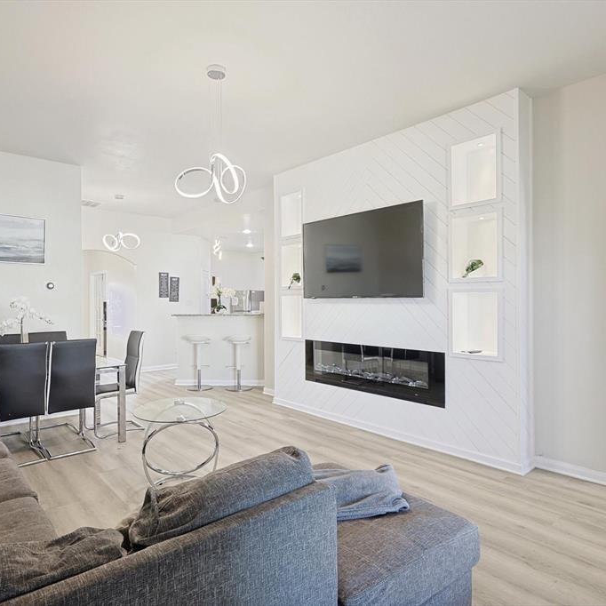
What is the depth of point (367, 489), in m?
1.775
